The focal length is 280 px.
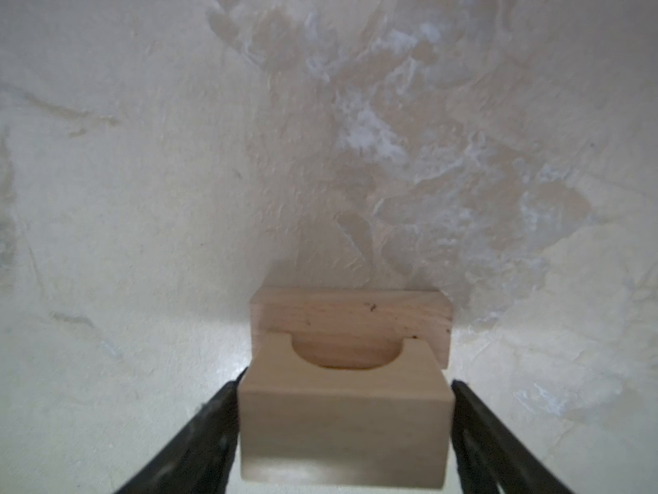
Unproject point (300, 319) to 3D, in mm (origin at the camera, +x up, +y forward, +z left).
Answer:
(-25, 104, 10)

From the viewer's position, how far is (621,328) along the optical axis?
111mm

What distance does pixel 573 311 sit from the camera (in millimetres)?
111

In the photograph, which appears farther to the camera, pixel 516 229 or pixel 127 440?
pixel 127 440

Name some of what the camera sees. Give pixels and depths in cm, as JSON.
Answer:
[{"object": "tan bar", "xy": [352, 316], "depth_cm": 10.2}, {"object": "half-round notch", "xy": [346, 353], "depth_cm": 10.5}]

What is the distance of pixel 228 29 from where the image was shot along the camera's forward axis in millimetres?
100

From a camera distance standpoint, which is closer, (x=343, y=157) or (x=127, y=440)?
(x=343, y=157)

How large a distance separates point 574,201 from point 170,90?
15.9 cm

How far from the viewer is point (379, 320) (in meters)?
0.102

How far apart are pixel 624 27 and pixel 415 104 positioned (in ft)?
0.247

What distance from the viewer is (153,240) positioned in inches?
4.62

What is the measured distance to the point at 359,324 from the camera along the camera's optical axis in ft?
0.336

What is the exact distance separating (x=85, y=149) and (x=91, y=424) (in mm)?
116

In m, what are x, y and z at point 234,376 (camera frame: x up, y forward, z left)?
(-0.054, 0.127, 0.042)

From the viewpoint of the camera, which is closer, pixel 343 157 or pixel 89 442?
pixel 343 157

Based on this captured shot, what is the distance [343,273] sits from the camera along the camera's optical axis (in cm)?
11.5

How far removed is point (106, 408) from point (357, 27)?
18.4 cm

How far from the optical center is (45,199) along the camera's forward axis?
0.384ft
